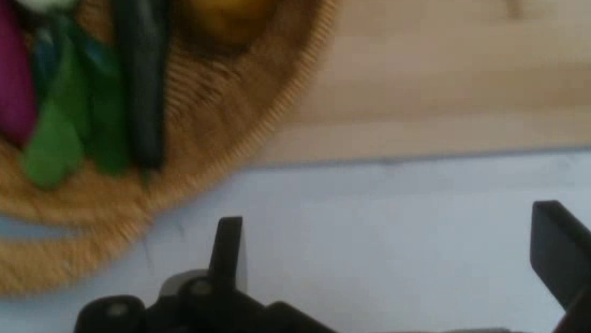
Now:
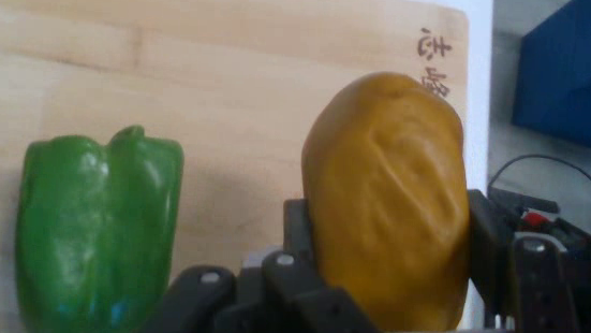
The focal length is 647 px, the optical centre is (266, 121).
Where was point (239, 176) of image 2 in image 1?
out of view
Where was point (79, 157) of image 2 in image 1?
out of view
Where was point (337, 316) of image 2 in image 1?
on the gripper
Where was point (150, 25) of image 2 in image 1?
out of view
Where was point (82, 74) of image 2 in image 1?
out of view
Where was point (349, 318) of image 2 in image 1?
on the gripper
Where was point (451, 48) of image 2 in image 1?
out of view
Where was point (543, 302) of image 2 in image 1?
on the gripper
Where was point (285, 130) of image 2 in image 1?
out of view
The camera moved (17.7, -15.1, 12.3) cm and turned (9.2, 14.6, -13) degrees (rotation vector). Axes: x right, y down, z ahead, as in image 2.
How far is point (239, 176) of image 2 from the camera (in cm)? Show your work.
In image 1: out of view, so can't triangulate
Depth ≈ 32.4 cm
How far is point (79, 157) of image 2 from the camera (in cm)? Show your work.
In image 1: out of view, so can't triangulate
Depth ≈ 25.4 cm
